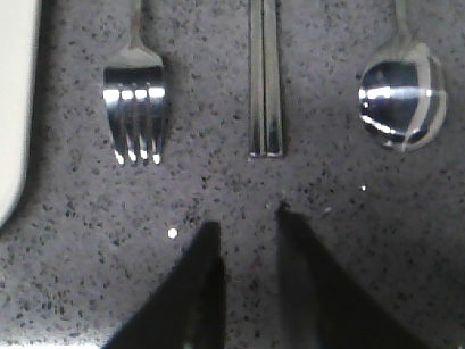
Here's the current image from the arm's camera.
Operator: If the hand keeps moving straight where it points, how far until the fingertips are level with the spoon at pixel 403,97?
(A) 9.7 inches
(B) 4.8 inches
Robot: B
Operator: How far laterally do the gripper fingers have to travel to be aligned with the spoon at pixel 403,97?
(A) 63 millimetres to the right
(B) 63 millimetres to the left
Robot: A
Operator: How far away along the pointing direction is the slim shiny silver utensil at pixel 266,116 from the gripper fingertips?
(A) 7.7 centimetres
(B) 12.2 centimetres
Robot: B
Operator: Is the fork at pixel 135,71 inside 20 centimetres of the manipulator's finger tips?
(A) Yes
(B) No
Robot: A
